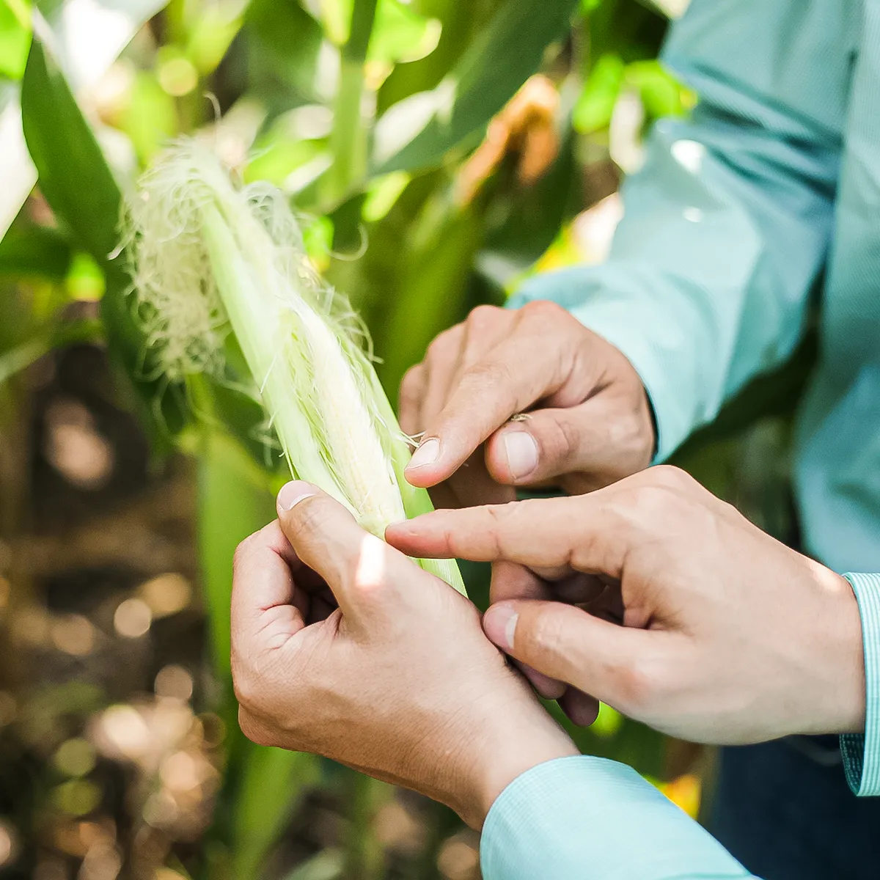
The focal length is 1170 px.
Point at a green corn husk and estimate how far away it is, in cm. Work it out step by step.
Position in the image: (274, 331)
Edge pixels: (151, 169), (461, 591)
Size in pixels = sqrt((461 - 151)^2 + (591 - 169)^2) = 524 px
Physical size: about 18.5 cm
Distance from the camera = focal length * physical size / size in pixels = 1170 * 18.5 / 524 = 41.3 cm
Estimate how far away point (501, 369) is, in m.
0.384
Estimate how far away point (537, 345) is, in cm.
39.8
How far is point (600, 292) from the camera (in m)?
0.452
